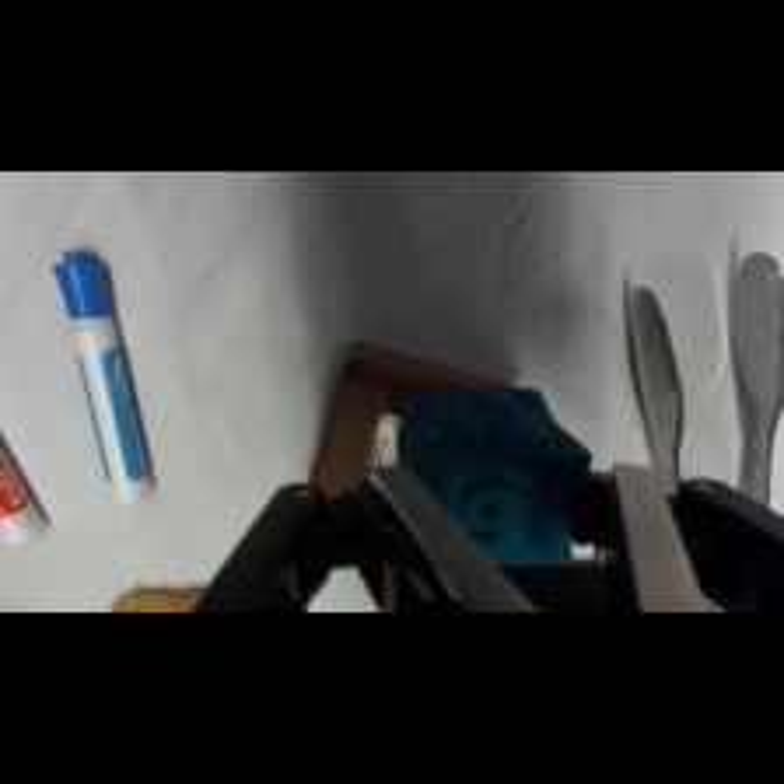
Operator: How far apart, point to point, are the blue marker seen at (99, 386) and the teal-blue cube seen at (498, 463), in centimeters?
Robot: 18.6
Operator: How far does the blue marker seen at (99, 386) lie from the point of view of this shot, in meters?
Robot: 0.197
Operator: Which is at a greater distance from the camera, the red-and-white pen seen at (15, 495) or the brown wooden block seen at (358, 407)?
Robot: red-and-white pen
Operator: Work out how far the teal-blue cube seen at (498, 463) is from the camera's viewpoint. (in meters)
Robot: 0.116
